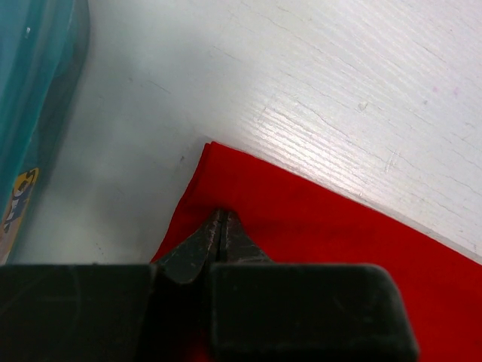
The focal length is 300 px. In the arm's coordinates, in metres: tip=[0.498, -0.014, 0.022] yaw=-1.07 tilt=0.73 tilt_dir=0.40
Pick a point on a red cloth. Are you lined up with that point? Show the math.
Red cloth: pixel (324, 241)
Spot straight below the gripper: (224, 214)
Offset right in the image ≈ 0.054 m
Offset up in the image ≈ -0.016 m
Image right, in the arm's axes = (cos(yaw), sin(yaw)) = (cos(-1.07), sin(-1.07)) = (0.480, -0.877)
Image up, in the arm's axes = (-sin(yaw), cos(yaw)) = (0.877, 0.480)
Move = offset right * image right + offset up * image up = 0.054 * (0.480, -0.877) + (-0.016) * (0.877, 0.480) = (0.012, -0.055) m
Target = tip + move = (0.498, -0.014) + (0.012, -0.055) = (0.510, -0.069) m
Distance to move = sqrt(0.012^2 + (-0.055)^2) = 0.056 m
Lined up (within 0.02 m)? 0.056 >= 0.02, so no
